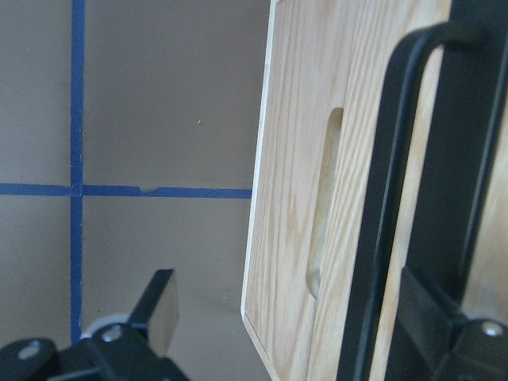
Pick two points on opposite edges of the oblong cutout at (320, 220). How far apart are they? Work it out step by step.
Physical size ≈ 12.4 cm
Edge pixels: (310, 293), (336, 108)
Size in pixels = √((336 − 310)² + (293 − 108)²) = 187 px
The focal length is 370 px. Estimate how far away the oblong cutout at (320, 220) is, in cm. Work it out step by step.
Distance from the camera = focal length × physical size / size in pixels = 370 × 12.4 / 187 = 24.5 cm
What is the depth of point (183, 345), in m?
0.400
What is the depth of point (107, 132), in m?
0.332
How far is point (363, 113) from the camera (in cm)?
19.8
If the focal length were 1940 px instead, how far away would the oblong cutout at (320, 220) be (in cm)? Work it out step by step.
Distance from the camera = focal length × physical size / size in pixels = 1940 × 12.4 / 187 = 128.6 cm
